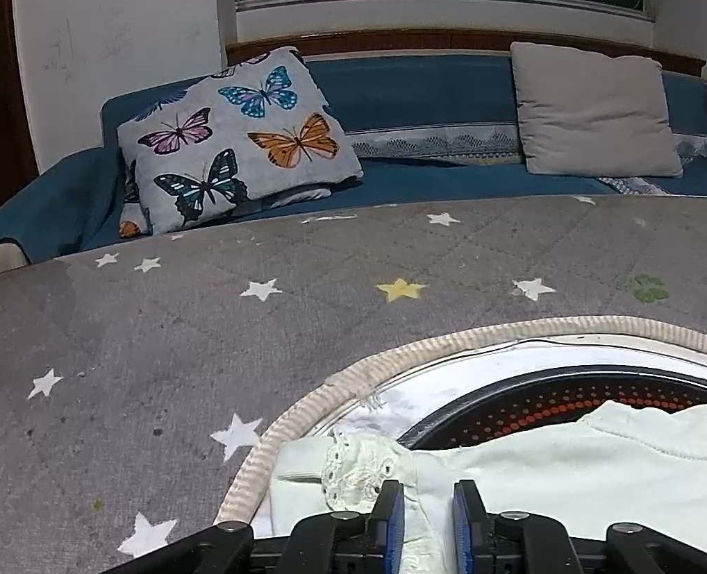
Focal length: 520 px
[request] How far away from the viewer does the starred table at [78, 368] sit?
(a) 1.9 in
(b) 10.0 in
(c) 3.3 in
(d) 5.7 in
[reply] (b) 10.0 in
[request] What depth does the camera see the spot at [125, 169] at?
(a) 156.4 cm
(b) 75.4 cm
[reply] (a) 156.4 cm
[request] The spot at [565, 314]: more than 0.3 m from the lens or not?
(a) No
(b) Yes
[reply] (a) No
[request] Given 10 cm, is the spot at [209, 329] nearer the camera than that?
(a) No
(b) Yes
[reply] (a) No
